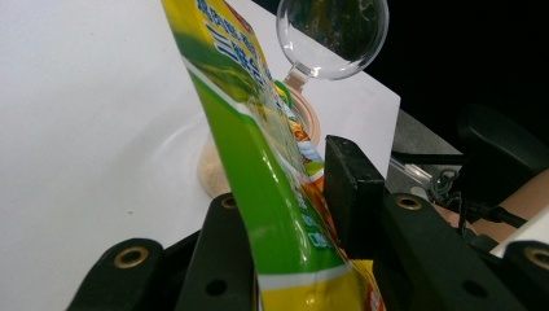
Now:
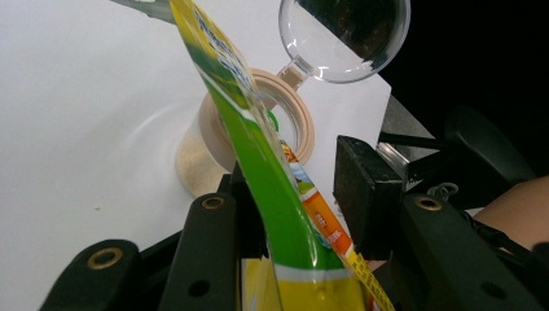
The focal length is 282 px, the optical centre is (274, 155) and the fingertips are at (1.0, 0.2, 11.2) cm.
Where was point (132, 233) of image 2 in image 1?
[160, 234]
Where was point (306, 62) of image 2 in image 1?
[305, 66]
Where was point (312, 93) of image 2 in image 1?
[322, 104]
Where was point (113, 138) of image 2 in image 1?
[143, 152]
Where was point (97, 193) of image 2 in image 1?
[130, 199]
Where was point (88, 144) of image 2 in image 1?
[122, 158]
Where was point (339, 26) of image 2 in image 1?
[329, 30]
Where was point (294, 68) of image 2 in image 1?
[296, 72]
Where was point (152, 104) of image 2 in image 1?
[175, 122]
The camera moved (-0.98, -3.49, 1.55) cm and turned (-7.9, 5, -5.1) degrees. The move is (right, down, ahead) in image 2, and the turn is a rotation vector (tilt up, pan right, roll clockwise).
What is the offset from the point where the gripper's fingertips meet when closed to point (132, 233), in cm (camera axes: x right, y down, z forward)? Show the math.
Match in image 1: (160, 234)
Lens distortion: small
Without the rotation = (160, 234) rotated by (7.9, -5, 5.1) degrees = (129, 184)
Parallax in y = 184 - 233 = -49 px
Pixels from centre = 184 - 155 = 29 px
Depth = (focal length * move down - pixels from centre * move ahead) / parallax = (282 * (-3.49) - 29 * 1.55) / (-49) = (-984.18 - 44.95) / (-49) = -1029.13 / (-49) = 21.0 cm
Right of the camera ~ -10.7 cm
Down from the camera ~ 5.9 cm
Offset = (right, down, depth) - fingertips = (-10.7, 5.9, 21.0) - (1.0, 0.2, 11.2) = (-11.7, 5.7, 9.8) cm
Between the fingers? no
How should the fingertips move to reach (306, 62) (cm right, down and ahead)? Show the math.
Match in image 1: (305, 66)
Lens distortion: small
Without the rotation = (305, 66) rotated by (7.9, -5, 5.1) degrees = (291, 24)
Parallax in y = 24 - 62 = -38 px
Pixels from centre = 24 - 155 = -131 px
Depth = (focal length * move down - pixels from centre * move ahead) / parallax = (282 * (-3.49) - (-131) * 1.55) / (-38) = (-984.18 - (-203.05)) / (-38) = -781.13 / (-38) = 20.6 cm
Right of the camera = (x - centre x) * depth / focal length = (306 - 274) * 20.6 / 282 = 2.3 cm
Down from the camera = (y - centre y) * depth / focal length = (62 - 155) * 20.6 / 282 = -6.8 cm
Offset = (right, down, depth) - fingertips = (2.3, -6.8, 20.6) - (1.0, 0.2, 11.2) = (1.3, -7.0, 9.4) cm
Between the fingers? no
